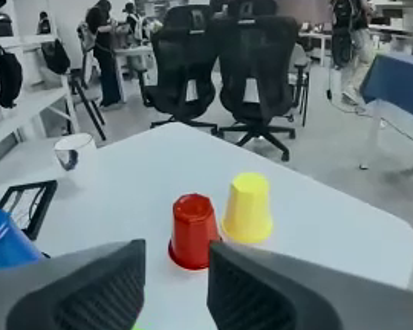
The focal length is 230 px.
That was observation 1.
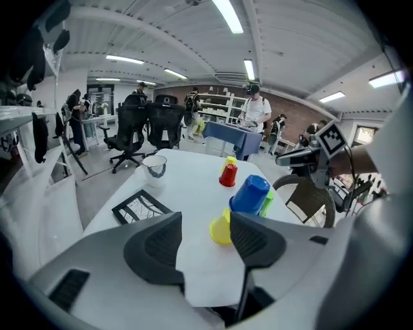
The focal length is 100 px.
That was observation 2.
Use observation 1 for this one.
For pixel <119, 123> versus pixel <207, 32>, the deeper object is pixel <119, 123>.
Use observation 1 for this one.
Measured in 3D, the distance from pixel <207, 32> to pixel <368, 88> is one hundred six centimetres.
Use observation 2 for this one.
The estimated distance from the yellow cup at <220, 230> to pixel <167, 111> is one hundred thirty-seven centimetres.
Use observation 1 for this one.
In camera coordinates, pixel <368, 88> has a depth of one hundred twenty-five centimetres.
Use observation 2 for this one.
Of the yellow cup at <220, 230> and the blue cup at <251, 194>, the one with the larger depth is the yellow cup.
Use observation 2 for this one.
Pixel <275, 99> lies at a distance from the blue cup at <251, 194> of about five hundred one centimetres.
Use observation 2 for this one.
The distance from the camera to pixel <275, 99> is three hundred twelve centimetres.
